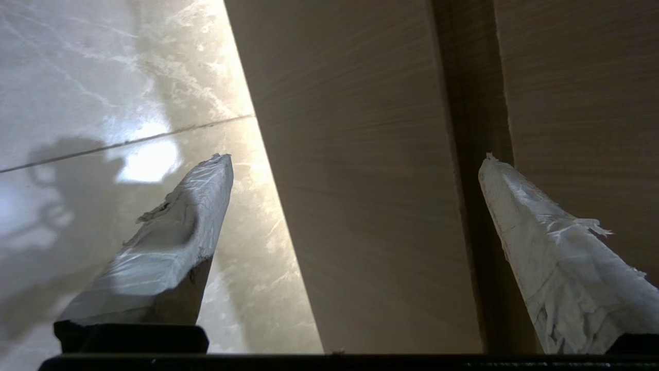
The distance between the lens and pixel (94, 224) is 448mm.
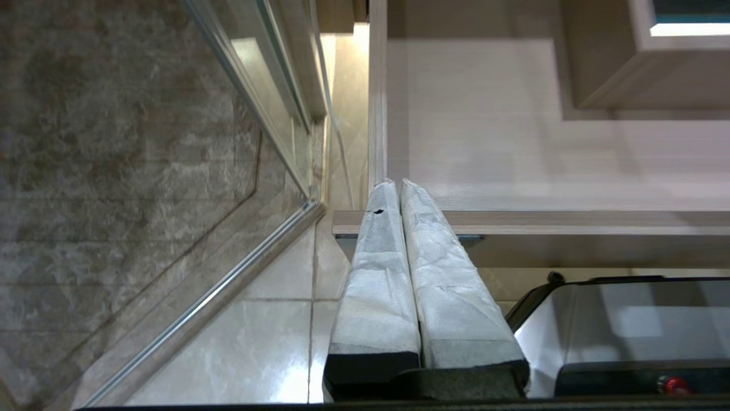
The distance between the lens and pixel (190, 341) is 607mm.
